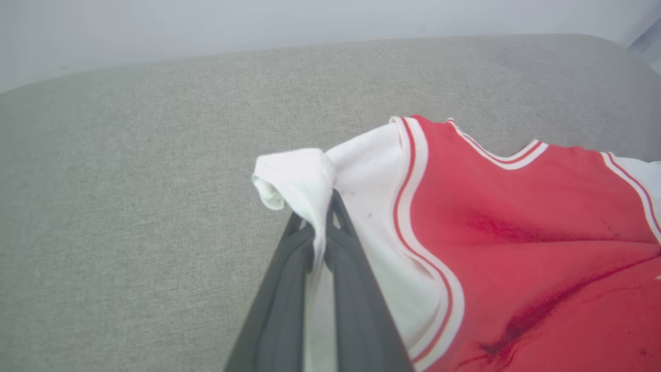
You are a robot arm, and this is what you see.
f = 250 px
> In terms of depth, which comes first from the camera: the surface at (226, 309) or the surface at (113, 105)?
the surface at (226, 309)
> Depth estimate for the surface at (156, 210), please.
8.4 inches
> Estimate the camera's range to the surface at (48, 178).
8.9 inches
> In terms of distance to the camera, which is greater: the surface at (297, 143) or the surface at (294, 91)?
the surface at (294, 91)
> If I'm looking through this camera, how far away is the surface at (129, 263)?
7.5 inches
